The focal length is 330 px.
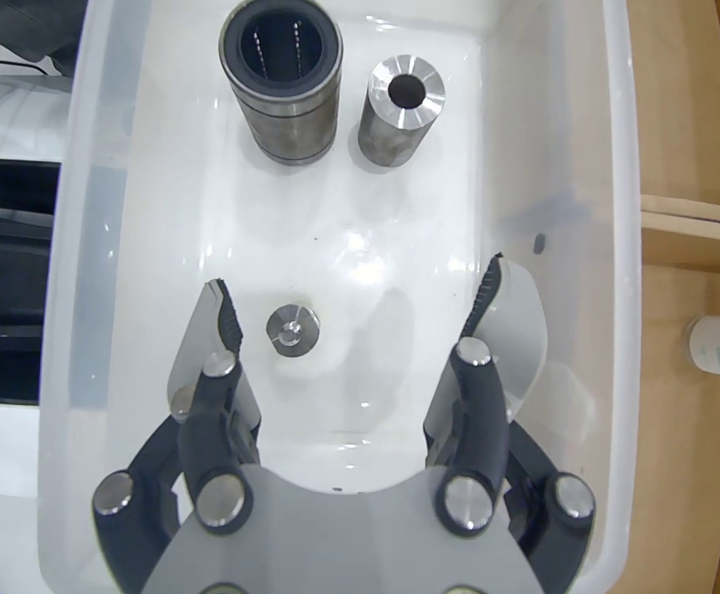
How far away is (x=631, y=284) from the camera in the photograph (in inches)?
4.40

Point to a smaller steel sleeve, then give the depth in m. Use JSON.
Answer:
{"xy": [401, 111], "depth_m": 0.148}

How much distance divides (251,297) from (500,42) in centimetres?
22.0

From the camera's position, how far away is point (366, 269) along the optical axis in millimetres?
200

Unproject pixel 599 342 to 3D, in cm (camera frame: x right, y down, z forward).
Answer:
(8.8, 1.7, 11.9)

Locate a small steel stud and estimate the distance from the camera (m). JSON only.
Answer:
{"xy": [292, 329], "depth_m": 0.180}

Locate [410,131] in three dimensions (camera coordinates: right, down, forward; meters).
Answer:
(0.023, -0.079, 0.152)

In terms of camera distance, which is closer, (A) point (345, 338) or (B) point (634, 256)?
(B) point (634, 256)

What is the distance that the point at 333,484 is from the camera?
0.660 ft

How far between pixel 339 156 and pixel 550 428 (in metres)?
0.182

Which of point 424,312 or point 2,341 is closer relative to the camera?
point 424,312

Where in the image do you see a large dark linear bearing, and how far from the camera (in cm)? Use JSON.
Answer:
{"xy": [281, 96], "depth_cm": 12.5}

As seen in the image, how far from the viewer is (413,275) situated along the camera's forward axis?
0.203 meters

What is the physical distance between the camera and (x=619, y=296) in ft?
0.369

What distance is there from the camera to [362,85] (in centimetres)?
19.6

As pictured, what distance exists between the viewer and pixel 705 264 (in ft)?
0.673

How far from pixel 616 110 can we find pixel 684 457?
0.252 meters

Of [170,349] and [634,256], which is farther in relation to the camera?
[170,349]

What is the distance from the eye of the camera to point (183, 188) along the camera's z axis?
18.7 cm

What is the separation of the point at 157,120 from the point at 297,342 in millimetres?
156
